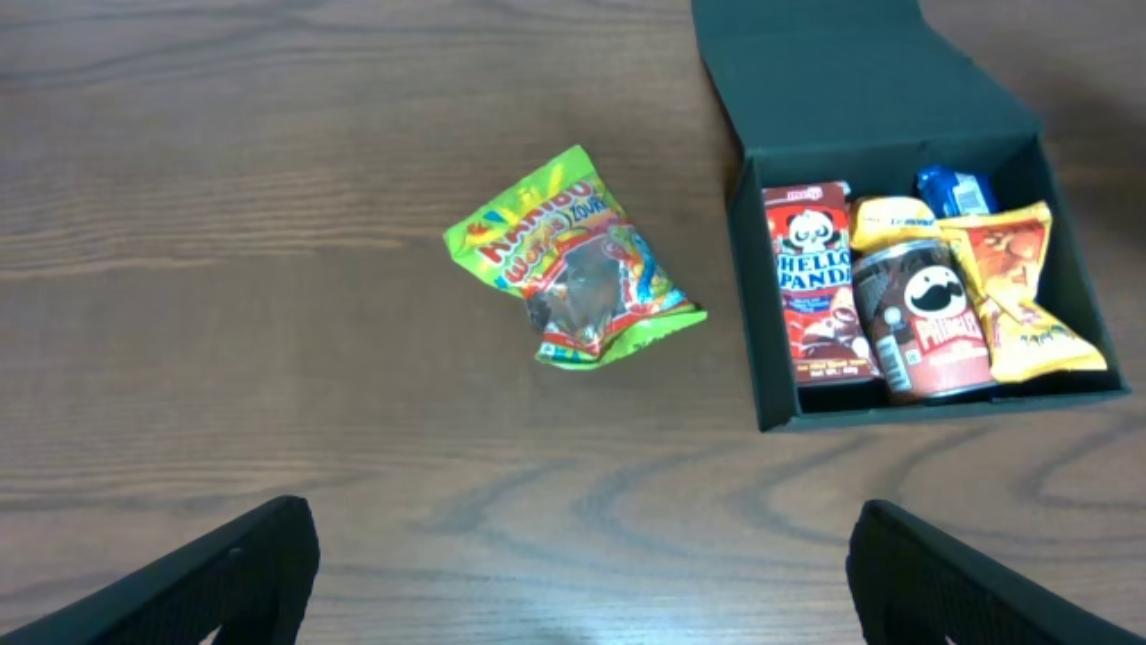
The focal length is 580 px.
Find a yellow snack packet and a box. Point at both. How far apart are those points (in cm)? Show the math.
Yellow snack packet: at (1000, 240), depth ≈ 37.2 cm
Box: at (856, 101), depth ≈ 42.5 cm
Gap across the image ≈ 12.9 cm
Depth gap = 42.5 − 37.2 = 5.3 cm
Straight-line distance = √(gap across the image² + depth gap²) = √(12.9² + 5.3²) = 13.9 cm
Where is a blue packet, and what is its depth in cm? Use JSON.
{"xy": [957, 194], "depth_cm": 41.1}
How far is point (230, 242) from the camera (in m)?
0.495
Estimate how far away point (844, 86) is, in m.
0.440
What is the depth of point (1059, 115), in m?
0.475
